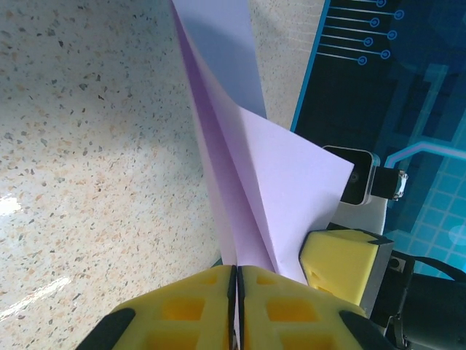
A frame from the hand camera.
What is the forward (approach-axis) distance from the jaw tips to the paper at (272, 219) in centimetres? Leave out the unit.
4
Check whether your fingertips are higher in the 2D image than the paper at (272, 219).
no
